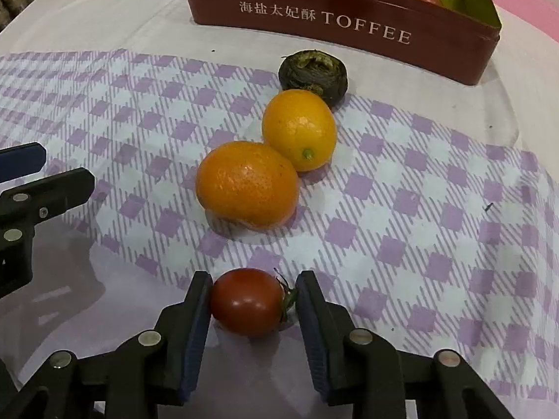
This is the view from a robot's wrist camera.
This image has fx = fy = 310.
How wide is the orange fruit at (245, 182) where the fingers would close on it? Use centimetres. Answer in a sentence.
I'd put it at 4.1 centimetres.
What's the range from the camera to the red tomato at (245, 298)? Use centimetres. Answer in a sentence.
The depth is 10.6 centimetres.
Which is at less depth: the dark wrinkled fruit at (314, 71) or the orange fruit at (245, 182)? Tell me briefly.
the orange fruit
